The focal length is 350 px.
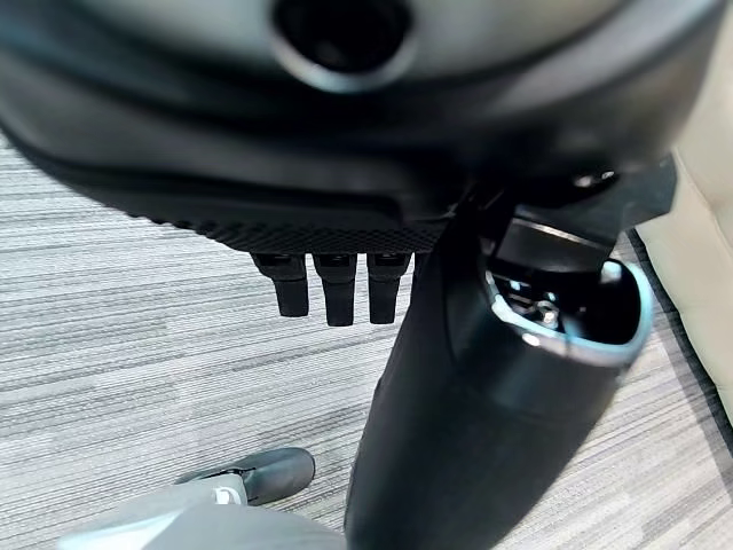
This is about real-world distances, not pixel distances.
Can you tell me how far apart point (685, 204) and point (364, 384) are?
967 millimetres

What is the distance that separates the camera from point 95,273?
0.545 metres

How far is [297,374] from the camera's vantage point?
584 mm

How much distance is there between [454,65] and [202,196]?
4.5 cm

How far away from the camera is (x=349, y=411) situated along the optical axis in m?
0.595

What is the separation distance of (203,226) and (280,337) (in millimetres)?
548

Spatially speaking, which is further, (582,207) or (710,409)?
(710,409)

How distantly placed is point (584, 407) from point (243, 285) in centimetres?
60.2

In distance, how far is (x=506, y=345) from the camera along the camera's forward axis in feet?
0.200

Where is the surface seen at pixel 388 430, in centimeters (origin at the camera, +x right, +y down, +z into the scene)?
(0.1, 3.5, 8.5)

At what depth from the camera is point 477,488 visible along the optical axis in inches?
2.99

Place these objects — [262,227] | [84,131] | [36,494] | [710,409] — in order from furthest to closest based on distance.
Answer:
[710,409], [36,494], [262,227], [84,131]

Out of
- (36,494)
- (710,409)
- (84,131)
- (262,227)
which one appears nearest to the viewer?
(84,131)

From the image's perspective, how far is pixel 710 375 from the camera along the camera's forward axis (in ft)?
3.003

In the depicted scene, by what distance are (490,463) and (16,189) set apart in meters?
0.786

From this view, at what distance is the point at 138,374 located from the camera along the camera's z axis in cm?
52.7

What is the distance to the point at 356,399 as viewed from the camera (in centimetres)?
60.4

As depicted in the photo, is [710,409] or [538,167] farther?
[710,409]

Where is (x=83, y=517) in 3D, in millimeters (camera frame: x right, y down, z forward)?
(-414, 315, 471)

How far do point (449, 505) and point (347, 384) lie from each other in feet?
1.782

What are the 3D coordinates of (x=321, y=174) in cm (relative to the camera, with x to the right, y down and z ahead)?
(-1.0, -1.9, 5.8)

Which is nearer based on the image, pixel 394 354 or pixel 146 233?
pixel 394 354

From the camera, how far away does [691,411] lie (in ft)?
2.817
